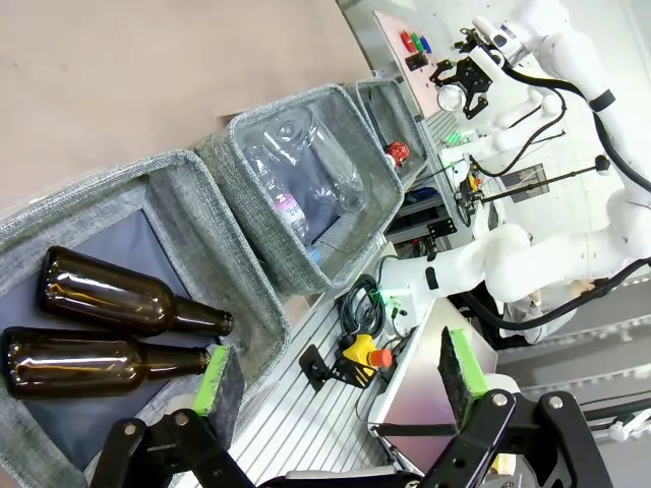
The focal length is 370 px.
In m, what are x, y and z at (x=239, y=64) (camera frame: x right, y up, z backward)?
(-0.135, 0.285, -0.509)

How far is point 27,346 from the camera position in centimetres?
18.2

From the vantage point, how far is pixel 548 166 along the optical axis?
2.686 meters

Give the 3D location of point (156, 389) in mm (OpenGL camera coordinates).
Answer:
(-164, -134, -310)

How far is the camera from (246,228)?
1.300 ft

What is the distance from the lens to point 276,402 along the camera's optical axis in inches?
23.60

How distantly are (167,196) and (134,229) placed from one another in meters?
0.046

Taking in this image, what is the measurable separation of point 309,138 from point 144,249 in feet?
1.184

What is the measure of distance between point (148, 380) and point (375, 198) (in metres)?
0.468

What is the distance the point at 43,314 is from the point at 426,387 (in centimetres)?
90.7

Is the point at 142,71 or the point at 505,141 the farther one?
the point at 505,141

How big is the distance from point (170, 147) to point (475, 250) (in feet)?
2.356

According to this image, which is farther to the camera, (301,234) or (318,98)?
(318,98)

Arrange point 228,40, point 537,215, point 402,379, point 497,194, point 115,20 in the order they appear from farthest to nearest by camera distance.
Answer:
point 537,215
point 497,194
point 402,379
point 228,40
point 115,20

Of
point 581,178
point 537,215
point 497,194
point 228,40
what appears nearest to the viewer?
point 228,40

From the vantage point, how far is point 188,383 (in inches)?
13.13

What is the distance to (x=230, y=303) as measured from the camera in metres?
0.389

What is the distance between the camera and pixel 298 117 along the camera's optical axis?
0.565 metres

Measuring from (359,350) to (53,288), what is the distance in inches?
25.08

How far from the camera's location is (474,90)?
25.51 inches

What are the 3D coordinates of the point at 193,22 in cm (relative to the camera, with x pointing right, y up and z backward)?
(-19.4, 33.0, -44.2)

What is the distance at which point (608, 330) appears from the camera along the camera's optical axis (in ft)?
8.034

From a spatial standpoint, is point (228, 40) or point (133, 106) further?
point (228, 40)
